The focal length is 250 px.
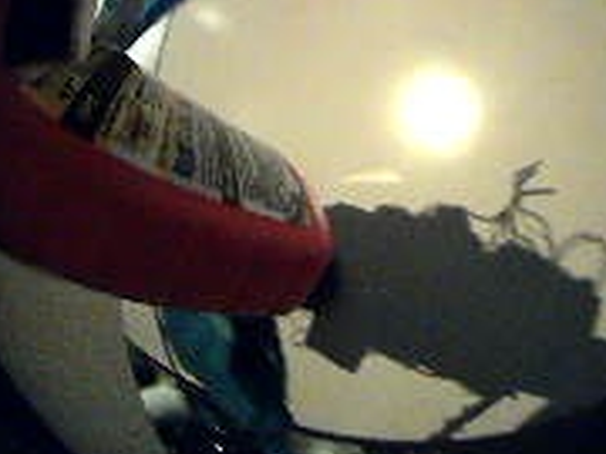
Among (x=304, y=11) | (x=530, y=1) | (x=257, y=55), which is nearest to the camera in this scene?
(x=530, y=1)

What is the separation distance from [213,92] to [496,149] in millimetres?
404

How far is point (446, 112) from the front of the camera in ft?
0.629

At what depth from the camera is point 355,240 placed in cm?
25.5

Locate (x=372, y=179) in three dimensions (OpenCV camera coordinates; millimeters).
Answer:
(66, -44, 242)

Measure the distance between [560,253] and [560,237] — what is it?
0.016 m

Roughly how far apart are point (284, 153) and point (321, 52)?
13.3 centimetres

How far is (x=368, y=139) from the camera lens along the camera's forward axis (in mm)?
239

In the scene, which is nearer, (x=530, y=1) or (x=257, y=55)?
(x=530, y=1)

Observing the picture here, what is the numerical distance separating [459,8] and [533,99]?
136mm

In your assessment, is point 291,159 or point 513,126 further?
point 291,159

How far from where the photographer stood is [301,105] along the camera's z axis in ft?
0.920

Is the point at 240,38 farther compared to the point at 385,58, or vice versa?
the point at 240,38

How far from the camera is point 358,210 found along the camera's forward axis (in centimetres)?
25.2

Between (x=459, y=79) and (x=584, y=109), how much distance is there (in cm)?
13.3

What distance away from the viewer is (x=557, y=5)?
9.5cm

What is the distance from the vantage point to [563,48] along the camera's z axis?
0.110 m

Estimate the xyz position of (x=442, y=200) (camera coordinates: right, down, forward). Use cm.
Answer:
(12.3, -1.7, 20.7)

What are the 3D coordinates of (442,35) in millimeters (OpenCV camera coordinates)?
(137, -191, 178)

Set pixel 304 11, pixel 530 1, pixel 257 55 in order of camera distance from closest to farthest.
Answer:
pixel 530 1
pixel 304 11
pixel 257 55

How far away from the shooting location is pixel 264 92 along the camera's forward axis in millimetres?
312

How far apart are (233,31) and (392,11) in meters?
0.282

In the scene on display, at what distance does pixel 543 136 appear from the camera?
14.5 centimetres
